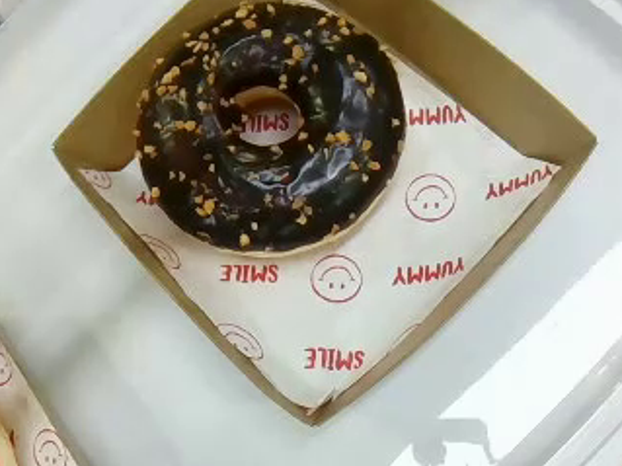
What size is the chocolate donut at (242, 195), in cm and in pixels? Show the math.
Real size ≈ 9.0 cm
Edge pixels: (137, 127), (404, 127)
Apparent size = 404 − 137 = 267 px
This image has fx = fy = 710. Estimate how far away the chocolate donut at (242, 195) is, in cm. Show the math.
Depth = focal length × real size ÷ apparent size = 710 × 9.0 ÷ 267 = 23.9 cm
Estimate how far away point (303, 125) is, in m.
0.23
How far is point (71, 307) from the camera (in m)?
0.26
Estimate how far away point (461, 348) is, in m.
0.23
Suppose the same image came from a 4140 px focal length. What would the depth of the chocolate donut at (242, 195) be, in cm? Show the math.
Depth = focal length × real size ÷ apparent size = 4140 × 9.0 ÷ 267 = 139.6 cm
